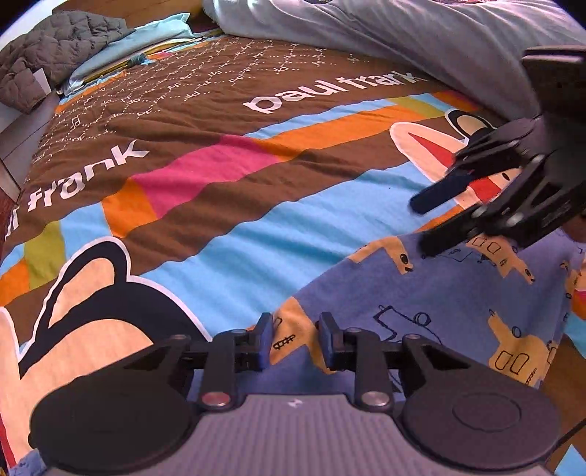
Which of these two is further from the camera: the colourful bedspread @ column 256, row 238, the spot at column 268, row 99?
The spot at column 268, row 99
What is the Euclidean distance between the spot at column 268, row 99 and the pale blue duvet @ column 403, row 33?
38.2 centimeters
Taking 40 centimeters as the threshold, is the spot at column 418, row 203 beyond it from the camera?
Nope
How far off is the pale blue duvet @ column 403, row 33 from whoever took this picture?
42.8 centimeters
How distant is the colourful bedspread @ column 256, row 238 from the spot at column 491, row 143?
21.5 centimeters
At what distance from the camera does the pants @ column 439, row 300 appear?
17.1 centimeters
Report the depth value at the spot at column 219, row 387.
6.4 centimeters
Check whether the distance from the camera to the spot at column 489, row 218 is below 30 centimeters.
Yep
